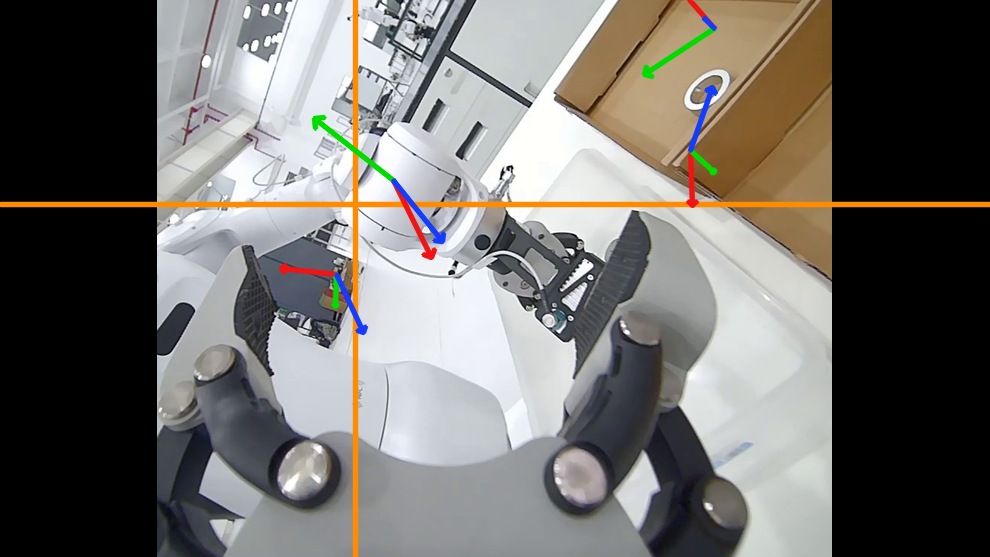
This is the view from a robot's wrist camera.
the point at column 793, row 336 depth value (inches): 11.0
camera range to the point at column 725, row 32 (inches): 16.1
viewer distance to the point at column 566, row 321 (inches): 11.5
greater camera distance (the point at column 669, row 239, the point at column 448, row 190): point at column 448, row 190
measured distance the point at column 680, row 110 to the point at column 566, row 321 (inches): 12.5
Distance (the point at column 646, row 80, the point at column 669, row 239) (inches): 20.1
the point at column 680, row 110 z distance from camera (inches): 16.9
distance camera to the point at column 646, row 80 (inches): 19.6
